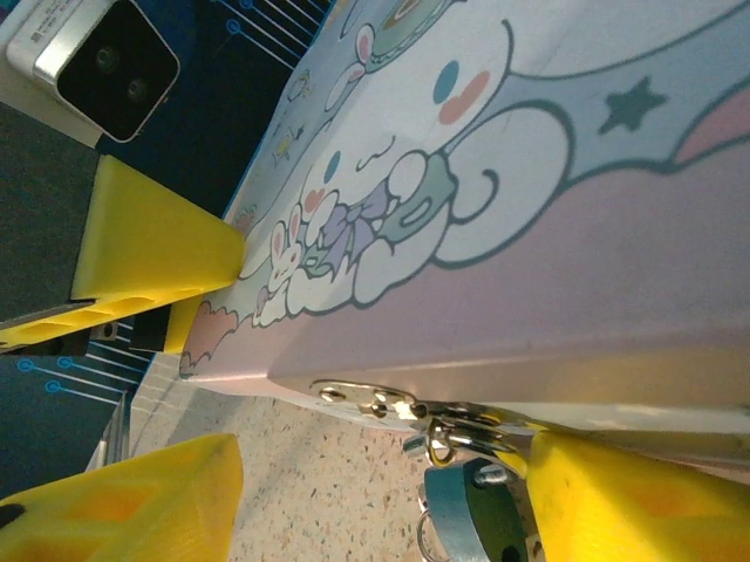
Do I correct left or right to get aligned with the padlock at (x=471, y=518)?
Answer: Right
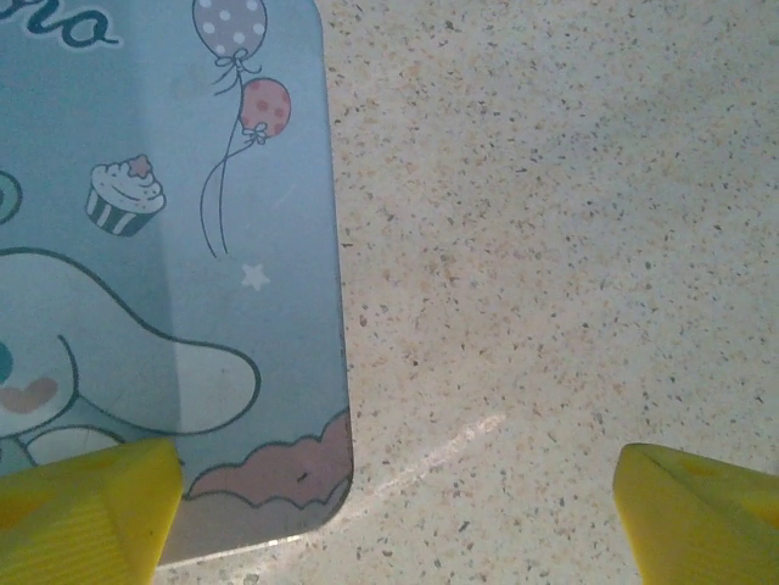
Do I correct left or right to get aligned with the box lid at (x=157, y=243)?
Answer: Left
